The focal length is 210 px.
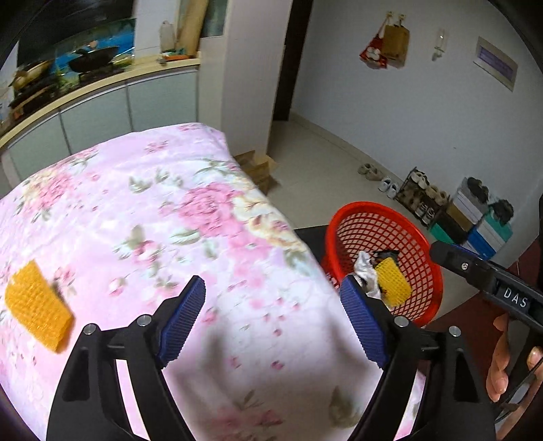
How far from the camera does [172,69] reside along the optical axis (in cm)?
72.1

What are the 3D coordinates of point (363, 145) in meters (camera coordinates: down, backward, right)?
(-0.767, -1.767, 0.891)

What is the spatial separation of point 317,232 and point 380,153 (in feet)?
5.421

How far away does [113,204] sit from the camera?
20.7cm

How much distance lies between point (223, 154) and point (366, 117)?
1.826 m

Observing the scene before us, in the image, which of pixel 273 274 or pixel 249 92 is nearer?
pixel 273 274

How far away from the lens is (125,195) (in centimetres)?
22.0

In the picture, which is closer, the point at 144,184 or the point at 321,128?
the point at 144,184

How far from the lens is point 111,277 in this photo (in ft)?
0.503

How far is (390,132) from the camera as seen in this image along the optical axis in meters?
1.487

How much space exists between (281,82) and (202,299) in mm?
2310

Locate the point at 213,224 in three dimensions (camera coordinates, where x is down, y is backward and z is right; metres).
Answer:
(-0.001, -0.211, -0.059)

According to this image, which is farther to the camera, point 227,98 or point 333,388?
point 227,98

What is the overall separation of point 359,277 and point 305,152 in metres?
1.647

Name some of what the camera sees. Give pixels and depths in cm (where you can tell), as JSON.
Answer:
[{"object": "pink floral bedspread", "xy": [170, 210], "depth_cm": 21.5}, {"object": "yellow foam net", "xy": [392, 282]}, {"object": "red mesh basket", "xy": [384, 210]}, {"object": "orange foam net", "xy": [36, 307]}, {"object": "shoe rack", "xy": [424, 193], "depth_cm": 129.1}]

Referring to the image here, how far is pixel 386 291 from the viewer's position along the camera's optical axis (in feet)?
0.856

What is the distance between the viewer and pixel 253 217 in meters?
0.226

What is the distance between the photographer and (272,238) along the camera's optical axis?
211 mm
